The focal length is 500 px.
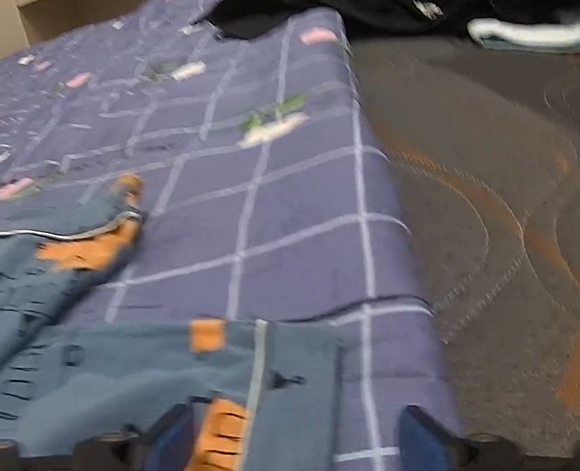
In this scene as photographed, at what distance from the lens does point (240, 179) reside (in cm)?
32.8

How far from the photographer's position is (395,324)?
0.204 meters

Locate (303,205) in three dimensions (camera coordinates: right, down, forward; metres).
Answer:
(0.008, -0.017, 0.278)

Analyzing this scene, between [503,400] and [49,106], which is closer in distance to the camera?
[503,400]

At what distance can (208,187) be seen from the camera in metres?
0.334

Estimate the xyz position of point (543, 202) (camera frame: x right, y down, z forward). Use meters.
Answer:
(0.181, -0.028, 0.329)

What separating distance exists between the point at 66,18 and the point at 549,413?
2150 millimetres

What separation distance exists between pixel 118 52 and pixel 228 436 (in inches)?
31.24

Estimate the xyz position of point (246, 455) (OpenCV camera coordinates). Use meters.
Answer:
(-0.016, 0.078, 0.166)

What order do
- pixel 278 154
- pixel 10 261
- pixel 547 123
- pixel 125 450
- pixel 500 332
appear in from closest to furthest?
pixel 125 450, pixel 500 332, pixel 10 261, pixel 278 154, pixel 547 123

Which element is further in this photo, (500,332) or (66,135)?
(66,135)

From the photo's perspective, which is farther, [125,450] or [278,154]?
[278,154]

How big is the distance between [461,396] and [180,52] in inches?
24.50

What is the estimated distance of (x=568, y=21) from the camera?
0.659 metres

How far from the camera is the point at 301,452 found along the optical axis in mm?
163

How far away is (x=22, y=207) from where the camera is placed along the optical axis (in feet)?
1.168

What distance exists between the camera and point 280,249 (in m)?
0.256

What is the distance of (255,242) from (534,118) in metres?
0.333

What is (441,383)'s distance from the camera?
7.23 inches

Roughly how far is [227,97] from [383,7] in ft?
1.285

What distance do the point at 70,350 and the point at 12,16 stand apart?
192.0 centimetres

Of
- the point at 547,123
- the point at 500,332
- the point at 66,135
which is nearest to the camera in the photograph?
the point at 500,332

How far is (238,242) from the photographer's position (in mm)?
272
